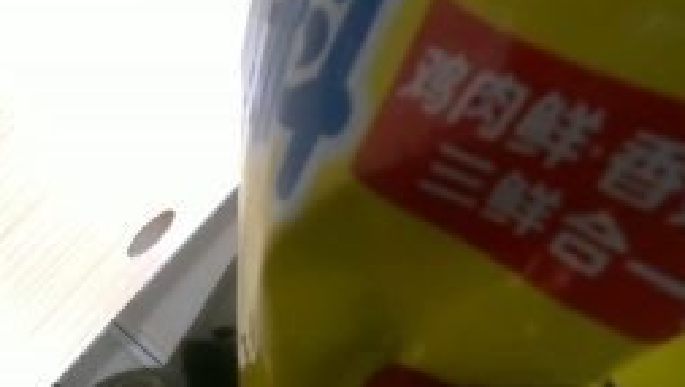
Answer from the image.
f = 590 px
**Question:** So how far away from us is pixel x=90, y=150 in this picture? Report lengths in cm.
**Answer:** 34 cm

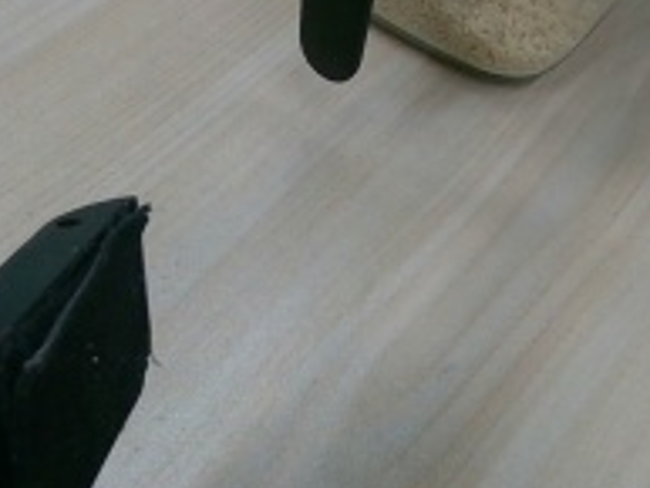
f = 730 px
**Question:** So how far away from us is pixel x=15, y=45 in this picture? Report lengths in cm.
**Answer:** 19 cm

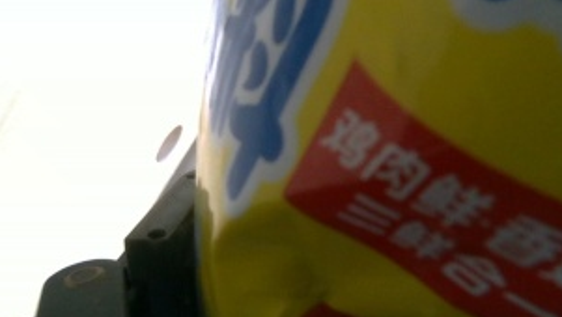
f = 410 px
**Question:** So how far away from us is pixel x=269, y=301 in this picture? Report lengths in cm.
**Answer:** 7 cm

